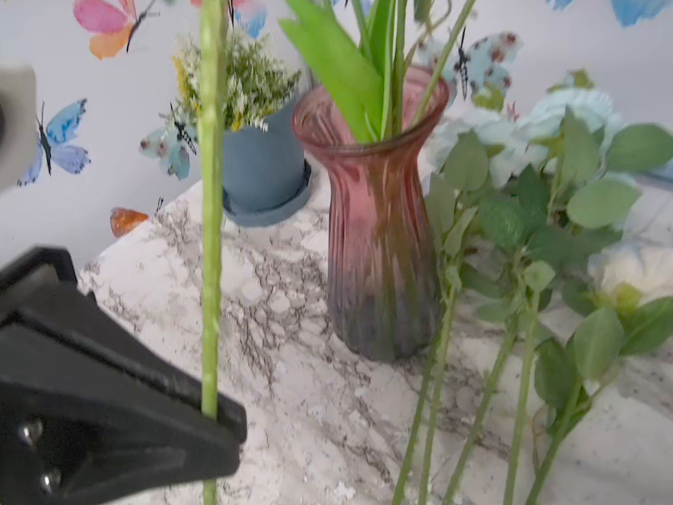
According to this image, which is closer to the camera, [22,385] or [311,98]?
[22,385]

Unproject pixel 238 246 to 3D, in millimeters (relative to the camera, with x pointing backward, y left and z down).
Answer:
(-560, 129, -6)

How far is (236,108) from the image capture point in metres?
0.495

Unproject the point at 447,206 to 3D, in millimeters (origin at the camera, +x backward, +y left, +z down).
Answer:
(-404, -89, -34)

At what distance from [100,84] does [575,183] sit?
57.1 cm

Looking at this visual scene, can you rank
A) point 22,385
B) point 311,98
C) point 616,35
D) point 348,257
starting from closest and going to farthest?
point 22,385
point 311,98
point 348,257
point 616,35

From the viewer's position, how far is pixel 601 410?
369mm

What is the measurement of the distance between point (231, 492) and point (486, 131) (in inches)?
14.48

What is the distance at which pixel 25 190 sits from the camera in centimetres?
55.6

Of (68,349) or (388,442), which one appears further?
(388,442)

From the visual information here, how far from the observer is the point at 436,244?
404 mm

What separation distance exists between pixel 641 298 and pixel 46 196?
679mm

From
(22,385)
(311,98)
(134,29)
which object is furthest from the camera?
(134,29)

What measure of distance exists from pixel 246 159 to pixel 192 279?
0.151 m

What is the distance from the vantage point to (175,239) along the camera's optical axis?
59.1 cm

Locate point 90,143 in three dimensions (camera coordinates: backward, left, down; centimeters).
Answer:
(-60.2, 35.6, -14.7)

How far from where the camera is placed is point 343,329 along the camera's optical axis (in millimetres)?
406

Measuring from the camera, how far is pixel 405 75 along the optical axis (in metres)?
0.316

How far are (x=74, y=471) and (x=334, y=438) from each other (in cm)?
27.7

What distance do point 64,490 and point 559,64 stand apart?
61.7 centimetres

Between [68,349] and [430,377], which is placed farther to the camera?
[430,377]

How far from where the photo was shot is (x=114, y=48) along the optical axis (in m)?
0.588

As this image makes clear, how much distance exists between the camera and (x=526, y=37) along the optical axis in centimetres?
58.2
